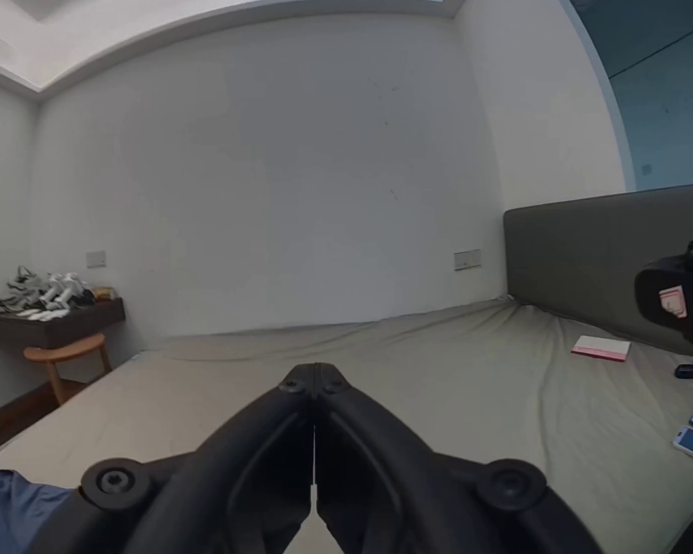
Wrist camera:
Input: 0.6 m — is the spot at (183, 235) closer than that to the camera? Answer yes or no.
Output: no
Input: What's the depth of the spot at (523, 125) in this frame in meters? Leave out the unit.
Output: 1.16
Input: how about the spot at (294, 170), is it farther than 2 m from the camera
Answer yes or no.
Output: no
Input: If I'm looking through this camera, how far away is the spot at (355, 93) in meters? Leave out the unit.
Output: 1.33
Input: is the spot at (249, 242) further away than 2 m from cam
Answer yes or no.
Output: no
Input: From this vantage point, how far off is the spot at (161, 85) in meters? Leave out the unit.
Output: 1.19
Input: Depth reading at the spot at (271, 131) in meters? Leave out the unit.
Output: 1.32
